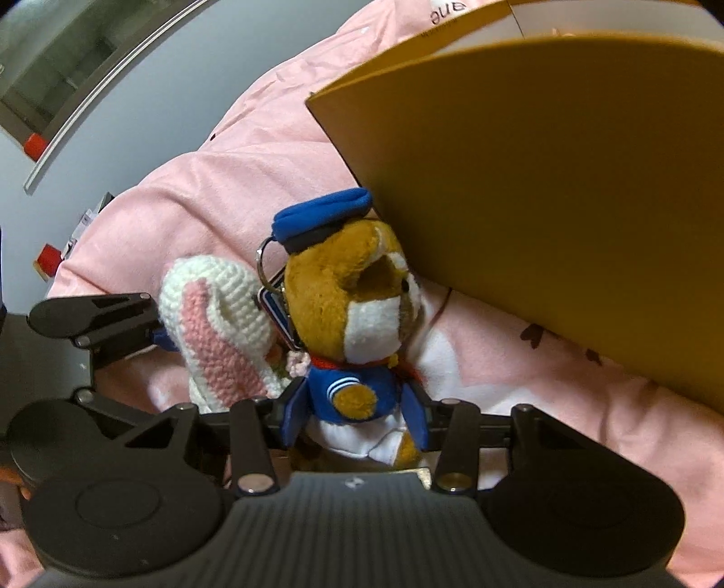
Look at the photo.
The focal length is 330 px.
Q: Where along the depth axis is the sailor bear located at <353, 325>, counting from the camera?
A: 11.2 centimeters
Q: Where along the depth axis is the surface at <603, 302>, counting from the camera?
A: 8.7 centimeters
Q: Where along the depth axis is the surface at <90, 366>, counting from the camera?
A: 12.0 centimeters
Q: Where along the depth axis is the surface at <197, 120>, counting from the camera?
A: 105.0 centimeters
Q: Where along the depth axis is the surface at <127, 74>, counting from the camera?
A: 79.7 centimeters
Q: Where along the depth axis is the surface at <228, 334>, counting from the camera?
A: 12.6 centimeters
